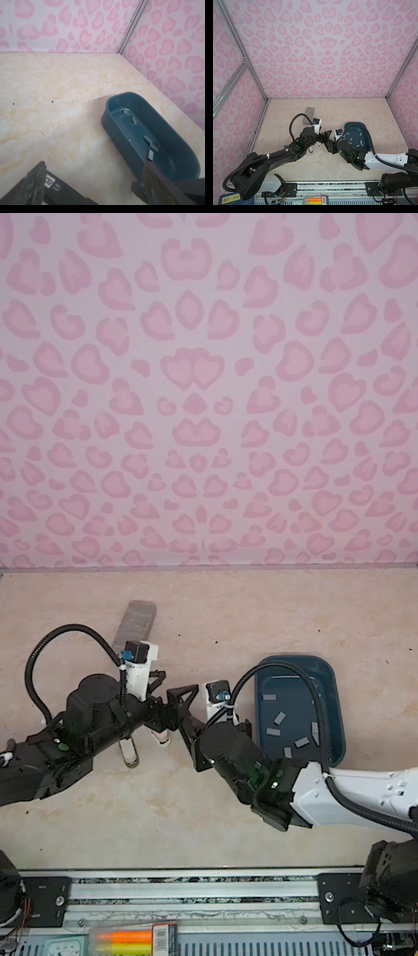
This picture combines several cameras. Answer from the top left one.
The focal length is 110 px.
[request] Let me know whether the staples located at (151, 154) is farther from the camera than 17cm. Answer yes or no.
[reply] Yes
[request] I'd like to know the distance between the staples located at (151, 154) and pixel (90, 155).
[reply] About 17.3cm.
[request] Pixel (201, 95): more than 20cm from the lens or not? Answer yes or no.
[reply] Yes
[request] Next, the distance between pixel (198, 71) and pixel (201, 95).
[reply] Somewhere around 10.5cm.
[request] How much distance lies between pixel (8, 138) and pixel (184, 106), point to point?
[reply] 72.9cm or so.
